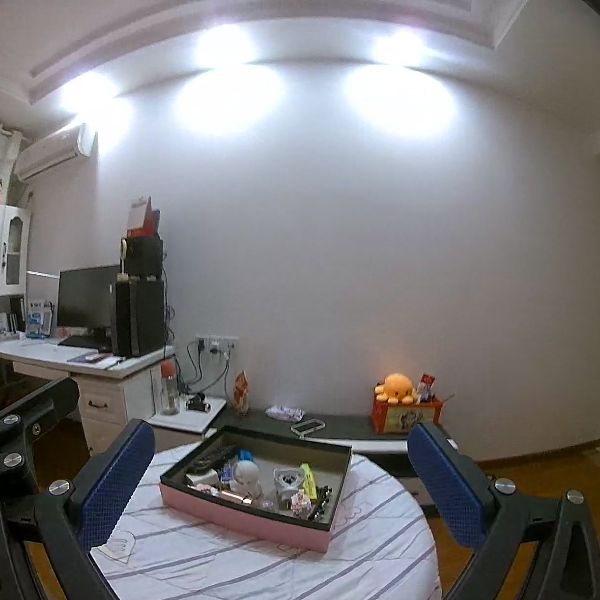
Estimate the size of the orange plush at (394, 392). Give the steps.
True size: about 14.9 cm
Endpoints: (394, 373), (394, 405)
Size in pixels = 405 - 373 = 32 px
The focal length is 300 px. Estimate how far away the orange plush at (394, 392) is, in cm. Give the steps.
Depth = focal length * true size / size in pixels = 300 * 14.9 / 32 = 139.7 cm
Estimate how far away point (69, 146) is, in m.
1.42
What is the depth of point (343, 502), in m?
0.46
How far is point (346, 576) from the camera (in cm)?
29.7
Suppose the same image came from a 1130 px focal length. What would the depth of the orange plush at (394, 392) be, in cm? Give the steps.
Depth = focal length * true size / size in pixels = 1130 * 14.9 / 32 = 526.2 cm
